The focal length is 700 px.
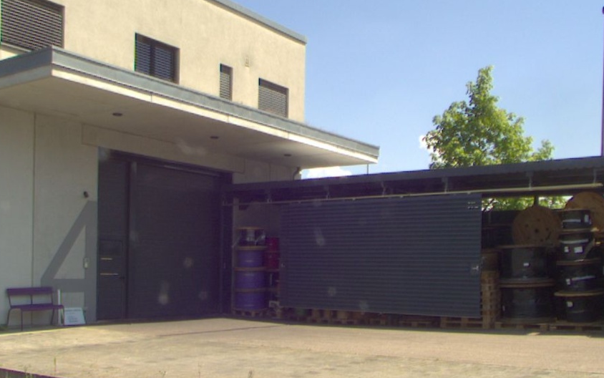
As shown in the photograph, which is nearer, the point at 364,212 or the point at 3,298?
the point at 3,298

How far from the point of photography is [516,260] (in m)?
16.2

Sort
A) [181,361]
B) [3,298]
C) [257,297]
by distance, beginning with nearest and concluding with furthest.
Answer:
[181,361], [3,298], [257,297]

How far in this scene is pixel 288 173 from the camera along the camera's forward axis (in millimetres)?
23808

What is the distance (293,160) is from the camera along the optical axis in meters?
21.9

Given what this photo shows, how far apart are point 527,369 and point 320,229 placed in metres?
9.25

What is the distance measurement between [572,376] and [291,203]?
36.0 ft

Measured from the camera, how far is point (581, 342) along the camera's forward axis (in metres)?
13.6

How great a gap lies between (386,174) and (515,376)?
886 cm

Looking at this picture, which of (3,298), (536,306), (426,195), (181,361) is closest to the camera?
(181,361)

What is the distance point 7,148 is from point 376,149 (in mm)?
11410

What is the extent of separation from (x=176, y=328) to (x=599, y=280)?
31.3 feet

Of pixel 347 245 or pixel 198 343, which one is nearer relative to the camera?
pixel 198 343

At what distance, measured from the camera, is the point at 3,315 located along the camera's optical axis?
14.7 meters

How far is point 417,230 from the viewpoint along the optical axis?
17.1 meters

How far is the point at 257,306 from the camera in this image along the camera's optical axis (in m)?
20.5

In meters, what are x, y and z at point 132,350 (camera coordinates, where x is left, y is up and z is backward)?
(2.89, -2.62, -11.57)

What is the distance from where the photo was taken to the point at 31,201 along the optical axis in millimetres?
15535

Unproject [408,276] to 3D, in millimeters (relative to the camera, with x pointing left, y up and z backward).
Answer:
(-2566, -2042, -17060)

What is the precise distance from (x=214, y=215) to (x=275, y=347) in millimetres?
9512

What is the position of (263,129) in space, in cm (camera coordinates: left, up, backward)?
(97, 142, -1782)

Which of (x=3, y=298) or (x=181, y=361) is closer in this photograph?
(x=181, y=361)

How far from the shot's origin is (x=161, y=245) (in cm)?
1931
